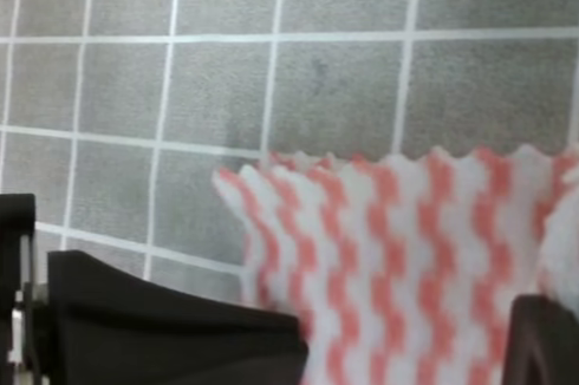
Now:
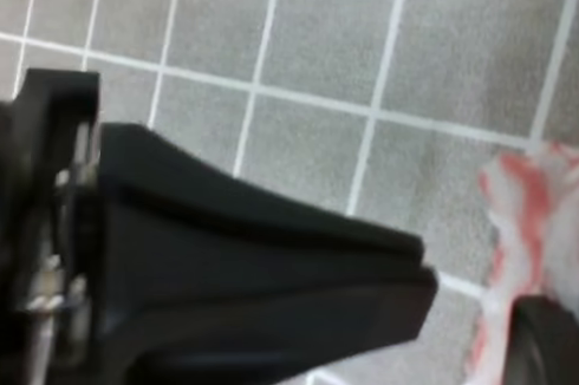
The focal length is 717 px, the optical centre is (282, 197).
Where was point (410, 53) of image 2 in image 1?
[180, 96]
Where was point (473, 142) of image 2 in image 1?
[225, 158]
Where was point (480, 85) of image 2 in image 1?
[226, 115]
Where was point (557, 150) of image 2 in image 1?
[275, 156]
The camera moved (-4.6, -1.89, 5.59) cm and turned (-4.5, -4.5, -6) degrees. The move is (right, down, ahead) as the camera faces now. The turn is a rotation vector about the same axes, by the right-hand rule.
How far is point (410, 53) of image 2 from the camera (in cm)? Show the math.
Match in image 1: (180, 96)
Lens distortion: small
With the camera's turn undone = (180, 96) rotated by (4.5, 4.5, 6) degrees = (250, 32)
Disparity in x = 250 − 410 = -160 px
Pixels from centre = 250 − 282 = -32 px
Depth = (focal length × move right − pixels from centre × move ahead) ÷ disparity = (717 × (-4.6) − (-32) × 5.59) ÷ (-160) = (-3298.2 − (-178.88)) ÷ (-160) = -3119.32 ÷ (-160) = 19.5 cm
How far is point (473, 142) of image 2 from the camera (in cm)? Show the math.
Match in image 1: (225, 158)
Lens distortion: small
With the camera's turn undone = (225, 158) rotated by (4.5, 4.5, 6) degrees = (289, 99)
Disparity in x = 289 − 473 = -184 px
Pixels from centre = 289 − 282 = 7 px
Depth = (focal length × move right − pixels from centre × move ahead) ÷ disparity = (717 × (-4.6) − 7 × 5.59) ÷ (-184) = (-3298.2 − 39.13) ÷ (-184) = -3337.33 ÷ (-184) = 18.1 cm
